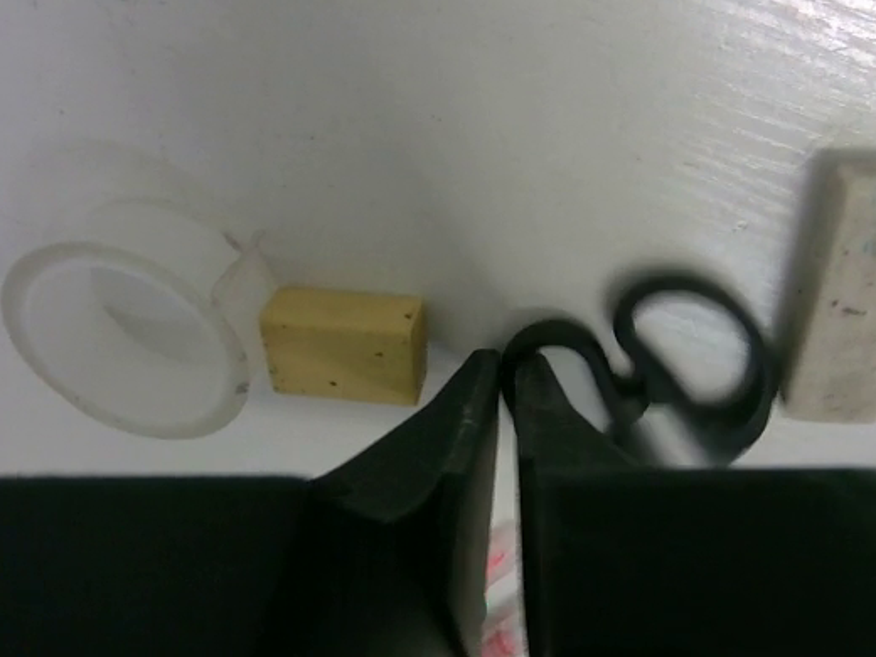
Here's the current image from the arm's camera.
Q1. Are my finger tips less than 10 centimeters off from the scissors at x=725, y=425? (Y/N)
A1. Y.

